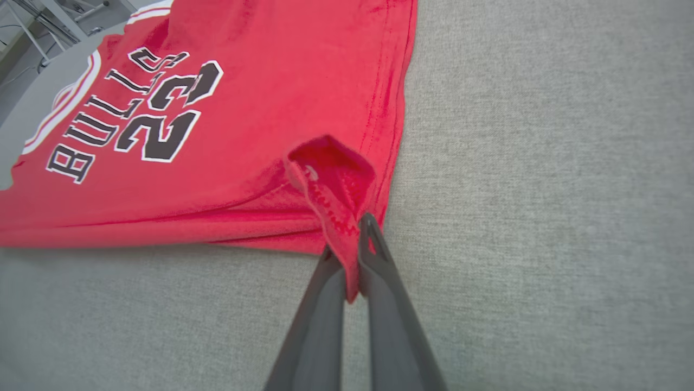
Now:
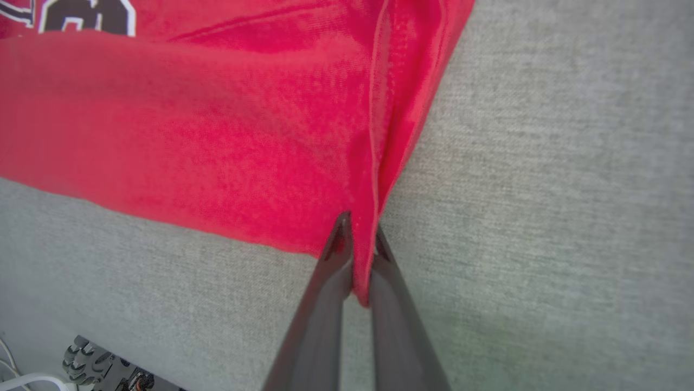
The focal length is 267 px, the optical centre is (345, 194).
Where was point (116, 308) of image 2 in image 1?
[129, 379]
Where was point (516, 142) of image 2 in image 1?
[434, 229]
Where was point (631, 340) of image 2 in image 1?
[545, 374]
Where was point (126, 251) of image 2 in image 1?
[154, 321]
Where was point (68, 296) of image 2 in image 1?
[84, 369]
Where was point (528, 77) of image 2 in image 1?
[435, 191]
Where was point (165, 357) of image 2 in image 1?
out of view
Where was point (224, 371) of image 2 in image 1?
out of view
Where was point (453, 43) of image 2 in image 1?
[390, 173]
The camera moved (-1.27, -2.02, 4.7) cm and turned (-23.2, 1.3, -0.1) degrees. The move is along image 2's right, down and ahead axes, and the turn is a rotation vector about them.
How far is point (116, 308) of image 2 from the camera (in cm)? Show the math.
In image 1: (129, 379)
Lens distortion: too large to triangulate
Depth by eye ~ 14.7 cm
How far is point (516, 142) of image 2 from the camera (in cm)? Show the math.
In image 1: (434, 229)
Lens distortion: small
Corrected for the turn = (434, 229) rotated by (23.2, -1.3, 0.1) degrees = (430, 119)
Parallax in x = 430 - 516 = -86 px
Pixels from centre = 430 - 345 = 85 px
Depth = (focal length * move right - pixels from centre * move ahead) / parallax = (267 * (-1.27) - 85 * 4.7) / (-86) = (-339.09 - 399.5) / (-86) = -738.59 / (-86) = 8.6 cm
